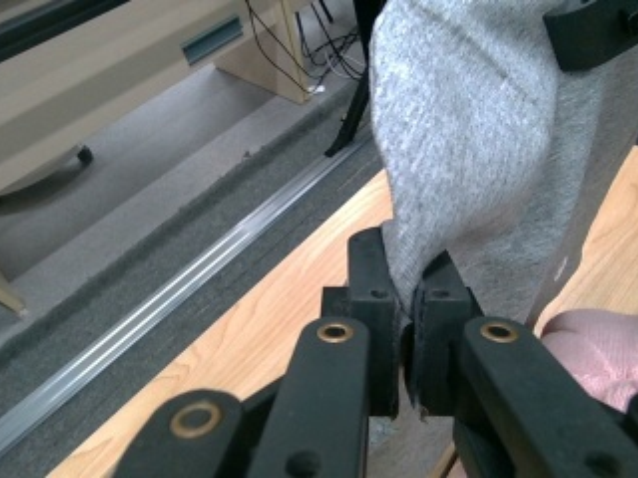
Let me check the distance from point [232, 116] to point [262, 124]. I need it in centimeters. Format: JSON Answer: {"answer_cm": 15}
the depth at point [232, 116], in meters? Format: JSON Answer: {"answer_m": 1.69}
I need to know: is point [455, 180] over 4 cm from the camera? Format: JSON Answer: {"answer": true}
